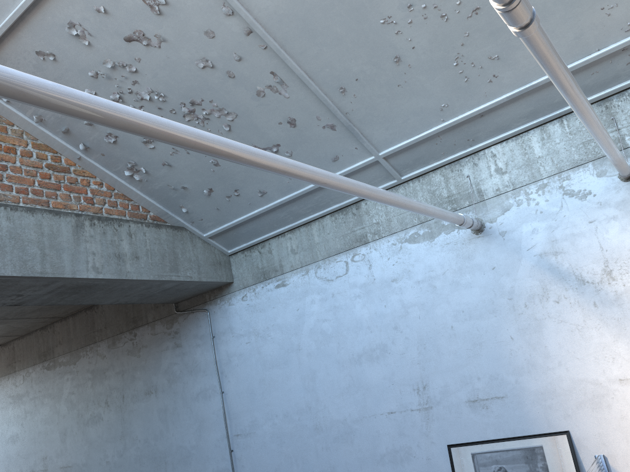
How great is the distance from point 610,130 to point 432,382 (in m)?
2.73

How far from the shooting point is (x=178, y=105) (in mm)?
4969

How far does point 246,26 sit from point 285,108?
2.82ft

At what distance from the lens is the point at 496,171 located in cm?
505

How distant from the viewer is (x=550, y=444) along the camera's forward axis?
4.56 m

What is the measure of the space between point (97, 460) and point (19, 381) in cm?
261

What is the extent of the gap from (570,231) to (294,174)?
2933mm

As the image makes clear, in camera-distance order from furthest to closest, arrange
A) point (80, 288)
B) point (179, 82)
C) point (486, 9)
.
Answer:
point (80, 288)
point (179, 82)
point (486, 9)

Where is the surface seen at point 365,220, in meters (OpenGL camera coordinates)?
(0.54, 0.17, -5.83)

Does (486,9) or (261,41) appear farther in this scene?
(261,41)

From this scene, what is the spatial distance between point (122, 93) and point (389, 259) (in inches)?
118

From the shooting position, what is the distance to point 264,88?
4.75 metres

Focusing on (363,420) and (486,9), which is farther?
(363,420)

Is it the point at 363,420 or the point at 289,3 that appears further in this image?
the point at 363,420

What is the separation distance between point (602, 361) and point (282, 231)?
355 cm

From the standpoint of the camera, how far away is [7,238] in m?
4.75

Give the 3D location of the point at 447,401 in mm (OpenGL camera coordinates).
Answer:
(1246, -1559, -5129)

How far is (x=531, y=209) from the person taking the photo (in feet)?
15.9

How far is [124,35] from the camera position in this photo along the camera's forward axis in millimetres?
4402

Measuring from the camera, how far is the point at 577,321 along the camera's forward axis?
4.54 metres

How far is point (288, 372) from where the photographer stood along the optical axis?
20.5ft

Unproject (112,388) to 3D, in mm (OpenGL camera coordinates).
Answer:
(-3021, -2279, -8132)

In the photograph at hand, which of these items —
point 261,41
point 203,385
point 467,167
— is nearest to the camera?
point 261,41
